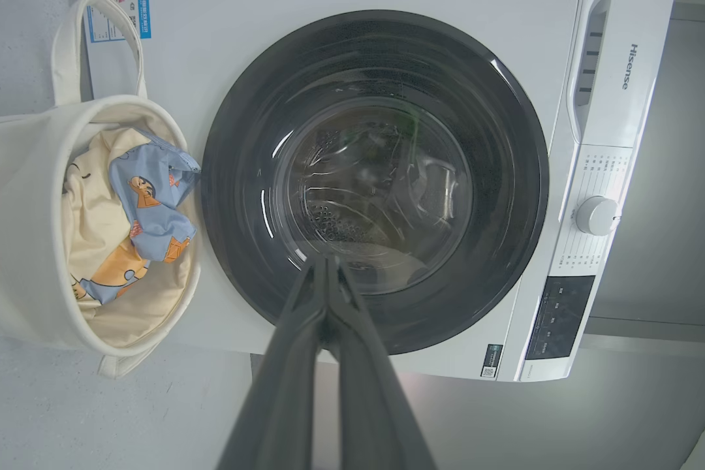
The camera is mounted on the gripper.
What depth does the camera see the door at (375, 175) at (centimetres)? 51.3 centimetres.
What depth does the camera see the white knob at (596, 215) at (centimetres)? 44.8 centimetres.
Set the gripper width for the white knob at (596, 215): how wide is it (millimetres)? 53 millimetres.
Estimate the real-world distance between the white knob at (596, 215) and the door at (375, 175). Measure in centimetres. 31.9 centimetres.
